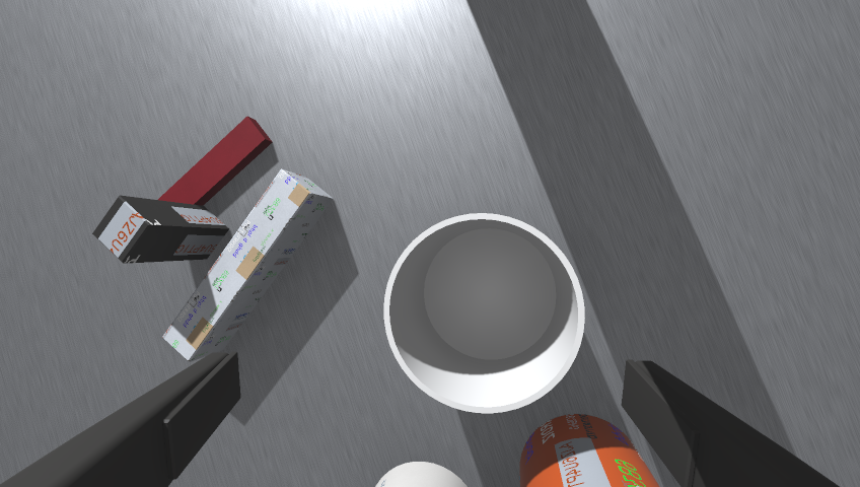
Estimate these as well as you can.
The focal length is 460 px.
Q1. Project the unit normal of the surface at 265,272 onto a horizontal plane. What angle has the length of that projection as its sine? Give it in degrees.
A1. 90

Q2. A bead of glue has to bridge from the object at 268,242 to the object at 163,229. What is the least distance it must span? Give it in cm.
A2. 2.2

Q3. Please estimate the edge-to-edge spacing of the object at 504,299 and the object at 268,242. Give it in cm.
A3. 6.9

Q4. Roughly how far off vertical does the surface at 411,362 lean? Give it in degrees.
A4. 1

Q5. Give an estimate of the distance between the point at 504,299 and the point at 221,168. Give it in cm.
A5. 19.1

